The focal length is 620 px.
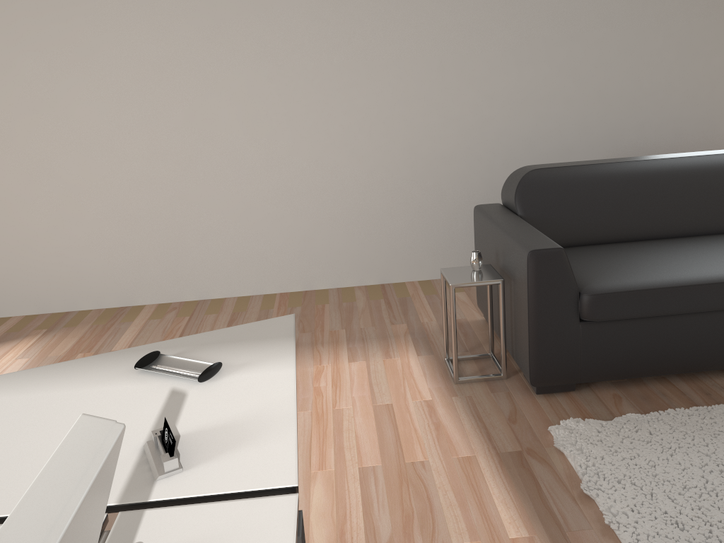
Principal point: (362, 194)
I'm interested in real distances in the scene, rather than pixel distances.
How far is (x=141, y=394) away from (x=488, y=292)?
1.85m

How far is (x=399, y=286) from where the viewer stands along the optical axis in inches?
161

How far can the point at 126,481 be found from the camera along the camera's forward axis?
1125 mm

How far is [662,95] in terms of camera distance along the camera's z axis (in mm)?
4045

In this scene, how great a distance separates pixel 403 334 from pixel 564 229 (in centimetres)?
101

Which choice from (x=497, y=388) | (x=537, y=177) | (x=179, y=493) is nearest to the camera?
(x=179, y=493)

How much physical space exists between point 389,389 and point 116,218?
2192 millimetres

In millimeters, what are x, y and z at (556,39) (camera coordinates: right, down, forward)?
(1227, -977, 3933)

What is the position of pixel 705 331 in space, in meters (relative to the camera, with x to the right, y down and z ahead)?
(1.43, 0.57, 2.58)

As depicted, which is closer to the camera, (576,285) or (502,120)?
(576,285)

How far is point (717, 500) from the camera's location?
75.0 inches

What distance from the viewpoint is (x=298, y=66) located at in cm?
386

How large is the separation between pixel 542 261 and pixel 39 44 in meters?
3.16

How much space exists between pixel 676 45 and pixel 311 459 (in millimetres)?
3388

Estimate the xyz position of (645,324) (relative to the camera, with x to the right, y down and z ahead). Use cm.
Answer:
(117, 53, 256)

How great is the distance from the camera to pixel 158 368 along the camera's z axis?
1.55 metres

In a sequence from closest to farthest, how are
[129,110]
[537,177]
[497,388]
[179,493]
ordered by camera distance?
[179,493]
[497,388]
[537,177]
[129,110]

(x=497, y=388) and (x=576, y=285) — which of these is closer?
(x=576, y=285)

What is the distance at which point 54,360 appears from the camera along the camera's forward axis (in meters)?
3.33

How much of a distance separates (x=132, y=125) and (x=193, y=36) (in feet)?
2.20

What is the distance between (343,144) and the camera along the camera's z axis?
13.0ft

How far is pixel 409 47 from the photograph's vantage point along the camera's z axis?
3882mm

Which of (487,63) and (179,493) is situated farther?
(487,63)
